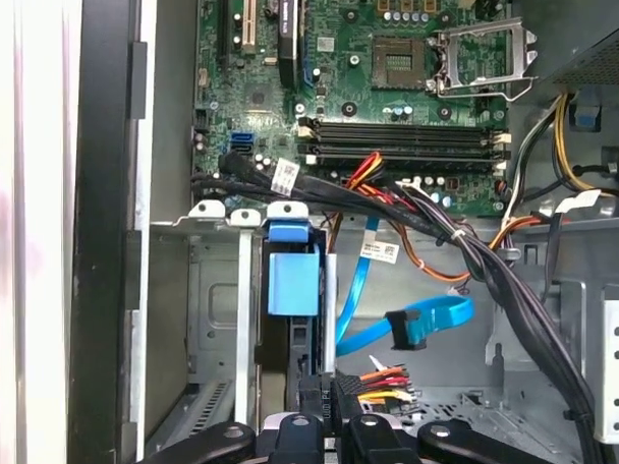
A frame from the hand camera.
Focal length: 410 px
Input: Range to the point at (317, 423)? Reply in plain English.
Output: Measured from the camera, the point at (317, 423) is 11.3 centimetres away.
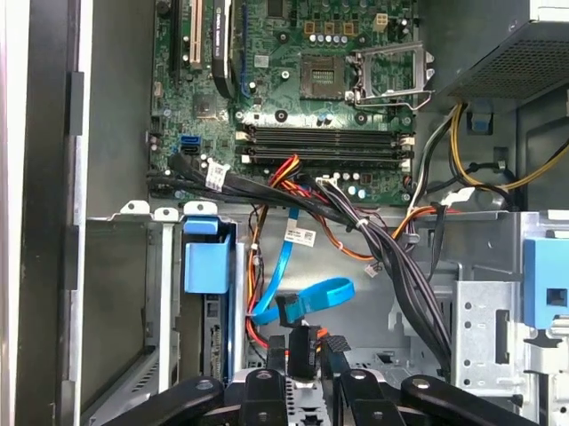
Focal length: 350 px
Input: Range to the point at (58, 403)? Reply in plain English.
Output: Measured from the camera, the point at (58, 403) is 16.7 centimetres away.
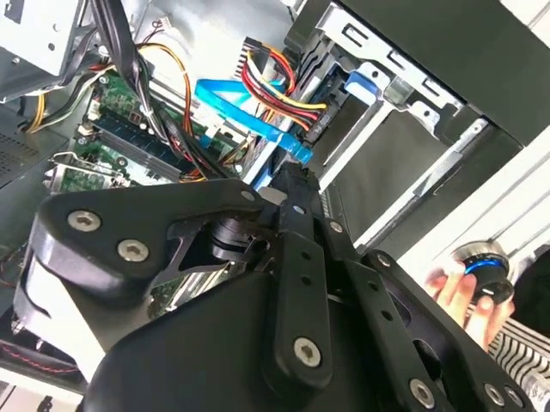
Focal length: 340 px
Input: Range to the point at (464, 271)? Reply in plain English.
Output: Measured from the camera, the point at (464, 271) is 40.6 centimetres away.
